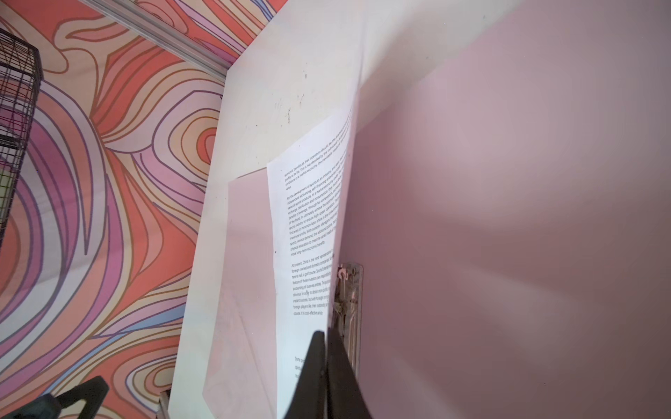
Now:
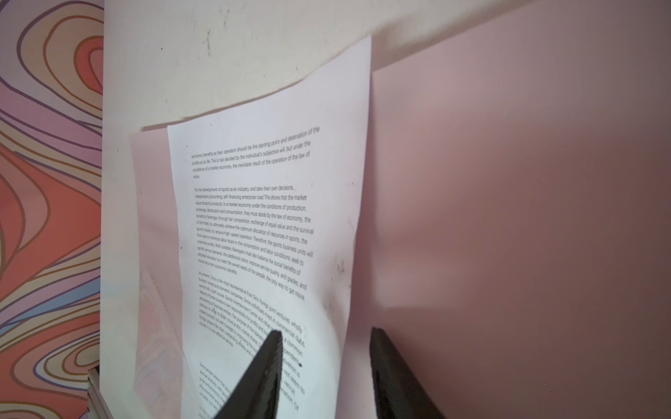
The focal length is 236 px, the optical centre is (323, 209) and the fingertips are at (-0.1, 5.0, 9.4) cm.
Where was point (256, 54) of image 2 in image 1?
[320, 115]
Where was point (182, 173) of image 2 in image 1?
[277, 190]
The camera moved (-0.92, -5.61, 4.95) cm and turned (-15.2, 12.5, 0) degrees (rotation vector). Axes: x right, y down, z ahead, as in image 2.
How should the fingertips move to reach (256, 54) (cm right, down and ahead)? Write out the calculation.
Match in image 1: (320, 115)
Lens distortion: small
With the camera's turn undone = (320, 115) rotated by (15.2, -12.5, 0) degrees = (262, 27)
Disparity in y = 27 - 54 = -27 px
Pixels from centre = 27 - 209 = -182 px
Depth = (focal length * move down - pixels from centre * move ahead) / disparity = (236 * (-5.61) - (-182) * 4.95) / (-27) = (-1323.96 - (-900.9)) / (-27) = -423.06 / (-27) = 15.7 cm
Right of the camera ≈ -4.5 cm
Down from the camera ≈ -9.7 cm
Offset = (right, down, depth) - fingertips = (-4.5, -9.7, 15.7) - (-0.1, 5.0, 9.4) = (-4.4, -14.7, 6.3) cm
Between the fingers? no
